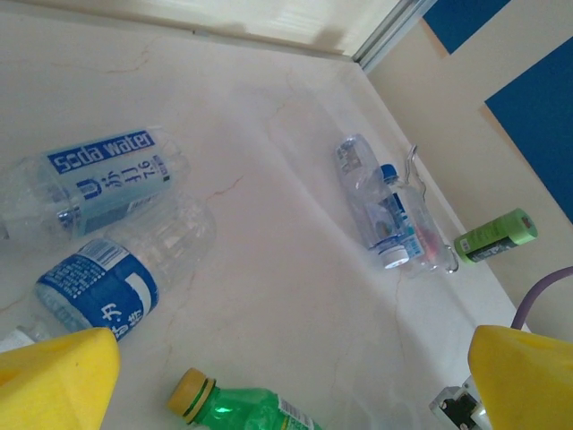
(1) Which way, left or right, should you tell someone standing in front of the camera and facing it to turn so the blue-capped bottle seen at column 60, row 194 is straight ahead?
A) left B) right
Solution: B
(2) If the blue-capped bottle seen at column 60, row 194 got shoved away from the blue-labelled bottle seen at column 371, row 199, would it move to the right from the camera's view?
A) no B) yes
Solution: A
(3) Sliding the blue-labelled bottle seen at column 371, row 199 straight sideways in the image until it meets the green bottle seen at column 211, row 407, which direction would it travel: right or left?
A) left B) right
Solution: A
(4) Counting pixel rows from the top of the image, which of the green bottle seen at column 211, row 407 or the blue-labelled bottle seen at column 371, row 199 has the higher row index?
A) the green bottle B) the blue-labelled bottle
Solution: A
